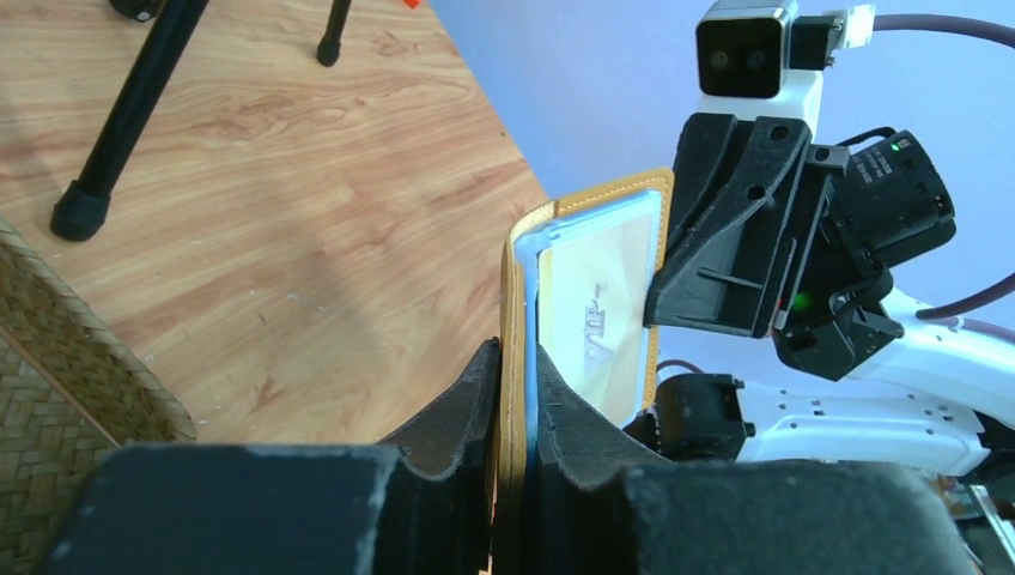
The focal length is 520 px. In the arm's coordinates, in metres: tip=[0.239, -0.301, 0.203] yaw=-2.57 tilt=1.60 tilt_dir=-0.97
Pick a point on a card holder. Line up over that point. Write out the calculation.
Card holder: pixel (572, 236)
Where the gripper would land: (512, 352)
Offset right in the picture: about -0.011 m (measured in the arm's xy plane; from this camera angle, the point appears right of the landing spot)
Offset up in the picture: about 0.019 m
Picture right, in the arm's axes = (cos(yaw), sin(yaw)) = (cos(-2.57), sin(-2.57)) = (-0.841, -0.541)
Picture up, in the arm's axes = (-sin(yaw), cos(yaw)) = (0.541, -0.841)
Move = offset right * picture right + offset up * picture up = -0.011 * (-0.841, -0.541) + 0.019 * (0.541, -0.841) = (0.020, -0.010) m
Target = tip + move = (0.239, -0.301) + (0.020, -0.010) = (0.259, -0.311) m
Length of the move = sqrt(0.020^2 + (-0.010)^2) = 0.022 m
Lined up already (within 0.02 m)? 0.022 >= 0.02, so no
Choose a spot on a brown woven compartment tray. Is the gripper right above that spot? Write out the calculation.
Brown woven compartment tray: pixel (86, 401)
Where the gripper would land: (512, 352)
Offset right in the picture: about -0.070 m
Offset up in the picture: about 0.024 m (measured in the arm's xy plane; from this camera angle, the point appears below the landing spot)
Picture right, in the arm's axes = (cos(yaw), sin(yaw)) = (cos(-2.57), sin(-2.57)) = (-0.841, -0.541)
Picture up, in the arm's axes = (-sin(yaw), cos(yaw)) = (0.541, -0.841)
Move = offset right * picture right + offset up * picture up = -0.070 * (-0.841, -0.541) + 0.024 * (0.541, -0.841) = (0.072, 0.018) m
Target = tip + move = (0.239, -0.301) + (0.072, 0.018) = (0.311, -0.283) m
Length of the move = sqrt(0.072^2 + 0.018^2) = 0.074 m
Lined up (within 0.02 m)? 0.074 >= 0.02, so no
